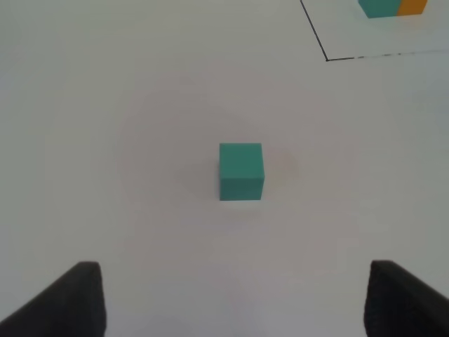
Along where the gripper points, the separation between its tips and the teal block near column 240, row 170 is 22.8 centimetres.
